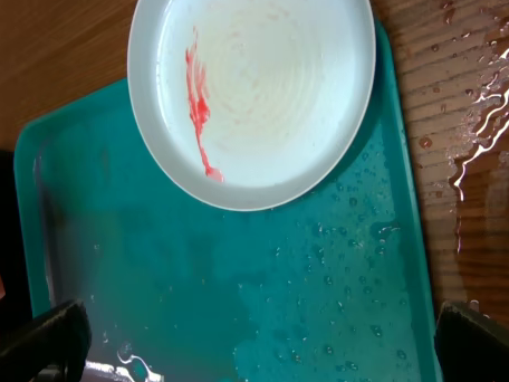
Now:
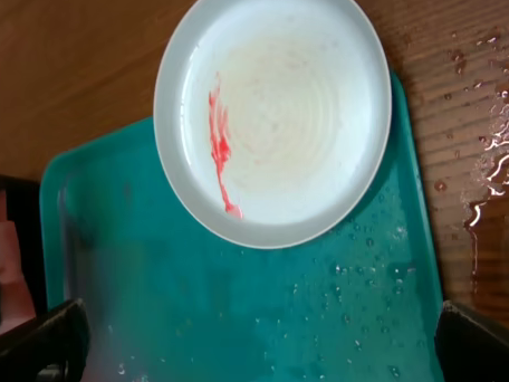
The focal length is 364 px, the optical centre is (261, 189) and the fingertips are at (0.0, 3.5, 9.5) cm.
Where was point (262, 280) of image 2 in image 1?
[244, 244]
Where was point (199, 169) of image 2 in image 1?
[177, 131]
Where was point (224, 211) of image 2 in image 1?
[205, 175]
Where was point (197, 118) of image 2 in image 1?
[173, 78]
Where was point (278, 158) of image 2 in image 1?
[259, 117]
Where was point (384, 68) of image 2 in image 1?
[369, 18]
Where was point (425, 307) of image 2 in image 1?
[408, 266]
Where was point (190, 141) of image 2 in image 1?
[167, 102]
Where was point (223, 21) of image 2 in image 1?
out of view
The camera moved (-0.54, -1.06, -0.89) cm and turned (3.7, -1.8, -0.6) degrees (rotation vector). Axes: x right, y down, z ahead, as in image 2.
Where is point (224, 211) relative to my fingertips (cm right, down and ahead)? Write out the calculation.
Same point in image 1: (205, 175)
Lens distortion: small
With the camera's turn undone = (205, 175) rotated by (-3.7, 1.8, 0.6) degrees = (217, 198)
Parallax in y = 198 - 211 = -13 px
Pixels from centre = 198 - 189 = 9 px
Depth = (focal length × move down - pixels from centre × move ahead) / parallax = (364 × (-1.06) - 9 × (-0.89)) / (-13) = (-385.84 - (-8.01)) / (-13) = -377.83 / (-13) = 29.1 cm
Right of the camera = (x - centre x) × depth / focal length = (224 - 261) × 29.1 / 364 = -3.0 cm
Down from the camera = (y - centre y) × depth / focal length = (211 - 189) × 29.1 / 364 = 1.8 cm
From the fingertips = (right, down, depth) - fingertips = (-3.0, 1.8, 29.1) - (0.0, 3.5, 9.5) = (-3.0, -1.7, 19.6) cm
Between the fingers? no
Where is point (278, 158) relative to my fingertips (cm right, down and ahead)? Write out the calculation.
Same point in image 1: (259, 117)
Lens distortion: small
With the camera's turn undone = (259, 117) rotated by (-3.7, 1.8, 0.6) degrees = (271, 141)
Parallax in y = 141 - 158 = -17 px
Pixels from centre = 141 - 189 = -48 px
Depth = (focal length × move down - pixels from centre × move ahead) / parallax = (364 × (-1.06) - (-48) × (-0.89)) / (-17) = (-385.84 - 42.72) / (-17) = -428.56 / (-17) = 25.2 cm
Right of the camera = (x - centre x) × depth / focal length = (278 - 261) × 25.2 / 364 = 1.2 cm
Down from the camera = (y - centre y) × depth / focal length = (158 - 189) × 25.2 / 364 = -2.1 cm
From the fingertips = (right, down, depth) - fingertips = (1.2, -2.1, 25.2) - (0.0, 3.5, 9.5) = (1.2, -5.6, 15.7) cm
Between the fingers? no
